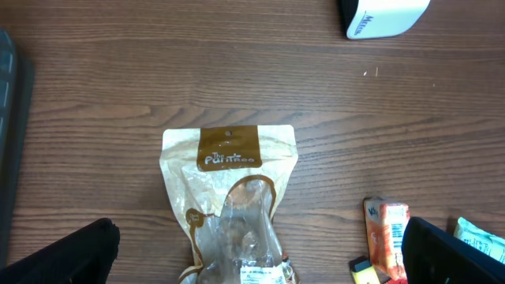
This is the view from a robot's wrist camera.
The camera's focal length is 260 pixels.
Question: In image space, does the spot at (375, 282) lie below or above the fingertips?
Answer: Below

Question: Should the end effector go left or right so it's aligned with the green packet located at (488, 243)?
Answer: Right

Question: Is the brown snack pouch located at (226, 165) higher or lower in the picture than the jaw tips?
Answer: Higher

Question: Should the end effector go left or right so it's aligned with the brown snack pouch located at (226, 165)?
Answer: Left

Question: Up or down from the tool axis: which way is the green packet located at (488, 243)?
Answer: Down

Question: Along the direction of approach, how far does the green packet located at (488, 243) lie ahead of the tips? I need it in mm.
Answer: 136 millimetres

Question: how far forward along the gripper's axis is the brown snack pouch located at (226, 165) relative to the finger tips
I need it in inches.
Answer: 6.5 inches

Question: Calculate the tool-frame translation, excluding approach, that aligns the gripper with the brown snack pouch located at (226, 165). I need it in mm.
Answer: 28 millimetres left and 70 millimetres down

